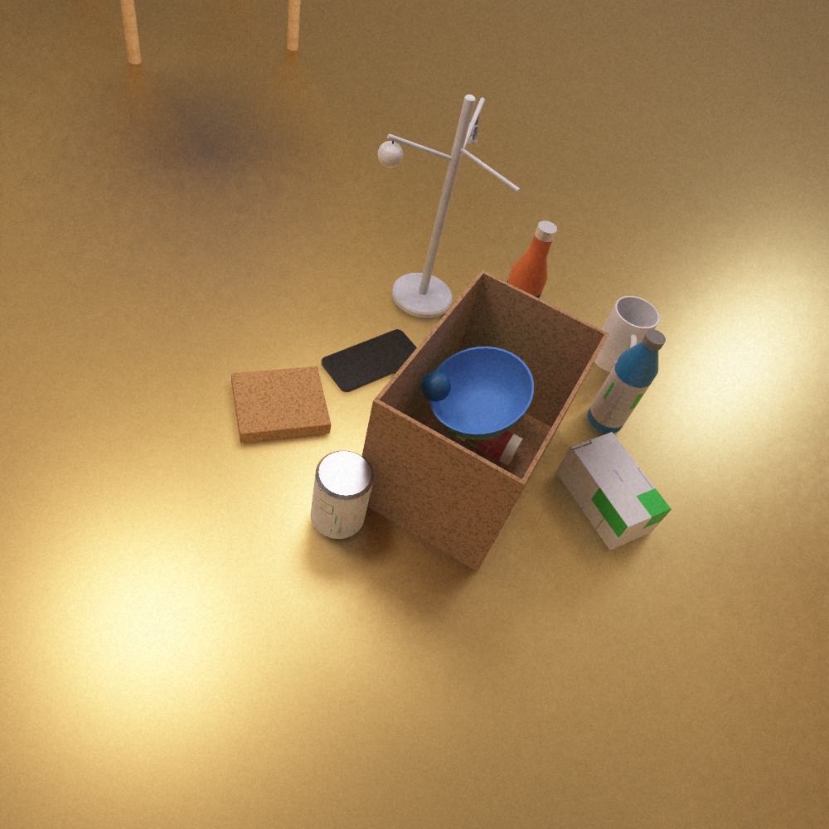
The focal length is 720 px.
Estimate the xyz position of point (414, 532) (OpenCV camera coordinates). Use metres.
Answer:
(-0.001, 0.163, 0.993)

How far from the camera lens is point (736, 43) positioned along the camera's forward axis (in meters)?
2.28

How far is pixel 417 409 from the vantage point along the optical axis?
1.08m

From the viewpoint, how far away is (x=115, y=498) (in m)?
0.95

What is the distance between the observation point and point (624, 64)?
2044mm

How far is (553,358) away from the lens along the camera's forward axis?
1.06m

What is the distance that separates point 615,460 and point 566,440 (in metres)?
0.11

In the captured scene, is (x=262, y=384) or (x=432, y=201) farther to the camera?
(x=432, y=201)

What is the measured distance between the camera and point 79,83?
1522 mm

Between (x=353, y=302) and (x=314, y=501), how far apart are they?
1.468 ft

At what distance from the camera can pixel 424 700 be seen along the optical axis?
0.86m

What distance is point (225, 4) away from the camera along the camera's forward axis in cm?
185.1

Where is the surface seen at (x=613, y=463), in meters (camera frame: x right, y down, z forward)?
(0.288, 0.072, 1.046)

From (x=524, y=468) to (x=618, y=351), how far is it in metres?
0.29

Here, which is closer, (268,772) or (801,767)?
(268,772)

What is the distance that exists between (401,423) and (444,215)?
0.45m

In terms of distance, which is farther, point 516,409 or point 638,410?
point 638,410

